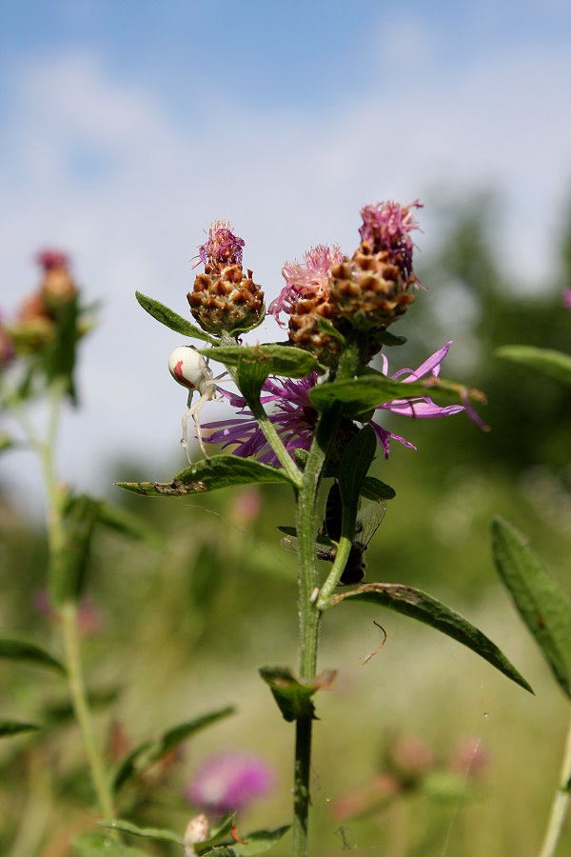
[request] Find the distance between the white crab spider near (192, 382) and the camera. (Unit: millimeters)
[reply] It's roughly 205 millimeters from the lens.
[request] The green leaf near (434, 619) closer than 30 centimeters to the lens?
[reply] yes
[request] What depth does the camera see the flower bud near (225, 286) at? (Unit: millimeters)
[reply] I'd estimate 205 millimeters.
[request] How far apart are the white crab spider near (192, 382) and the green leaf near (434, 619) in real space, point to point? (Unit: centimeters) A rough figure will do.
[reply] It's about 5 centimeters.
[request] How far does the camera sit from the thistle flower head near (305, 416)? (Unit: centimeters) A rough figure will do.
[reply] I'd estimate 22 centimeters.
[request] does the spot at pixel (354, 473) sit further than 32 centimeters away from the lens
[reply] no
